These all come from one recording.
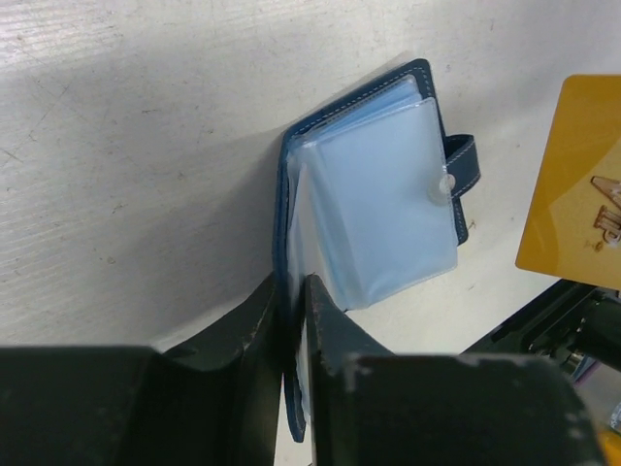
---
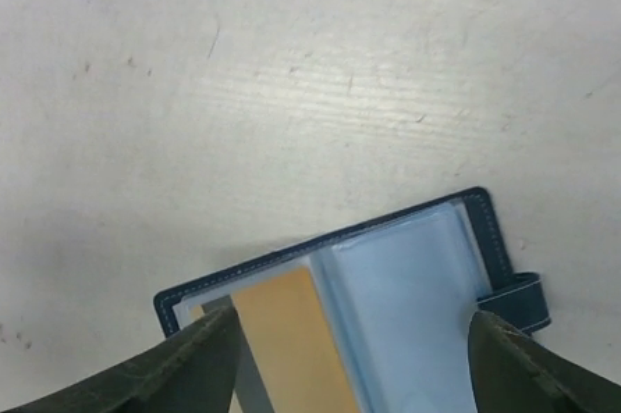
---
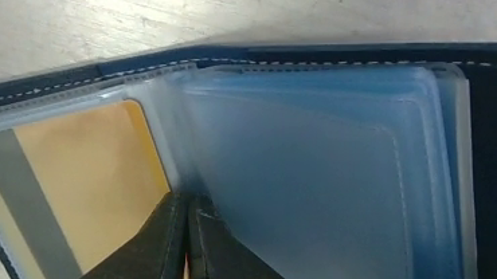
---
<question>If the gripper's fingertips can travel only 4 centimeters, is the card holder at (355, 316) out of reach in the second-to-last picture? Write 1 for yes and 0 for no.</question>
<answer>1</answer>
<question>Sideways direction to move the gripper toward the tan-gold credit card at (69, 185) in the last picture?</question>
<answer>left</answer>
